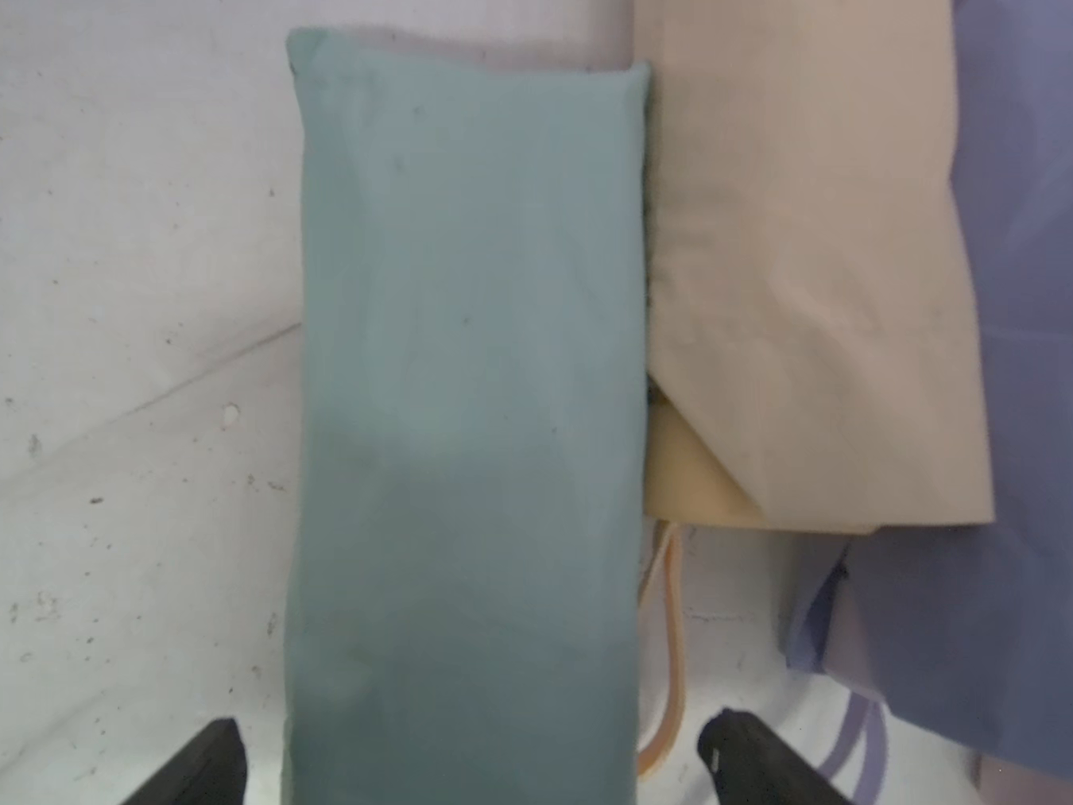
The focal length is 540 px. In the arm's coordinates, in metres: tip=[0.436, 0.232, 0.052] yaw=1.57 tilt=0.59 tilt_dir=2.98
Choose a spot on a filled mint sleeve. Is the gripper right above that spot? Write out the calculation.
Filled mint sleeve: at (465, 388)
Where the gripper would land: (481, 750)
Gap right in the picture ≈ -0.004 m
Gap up in the picture ≈ 0.059 m
Picture right, in the arm's axes = (cos(yaw), sin(yaw)) = (cos(1.57), sin(1.57)) = (0.001, 1.000)
Picture up, in the arm's axes = (-sin(yaw), cos(yaw)) = (-1.000, 0.001)
Move = gap right * picture right + gap up * picture up = -0.004 * (0.001, 1.000) + 0.059 * (-1.000, 0.001) = (-0.059, -0.004) m
Target = tip + move = (0.436, 0.232) + (-0.059, -0.004) = (0.377, 0.228) m
Length of the move = sqrt((-0.059)^2 + (-0.004)^2) = 0.059 m
Lined up (within 0.02 m)? 0.059 >= 0.02, so no
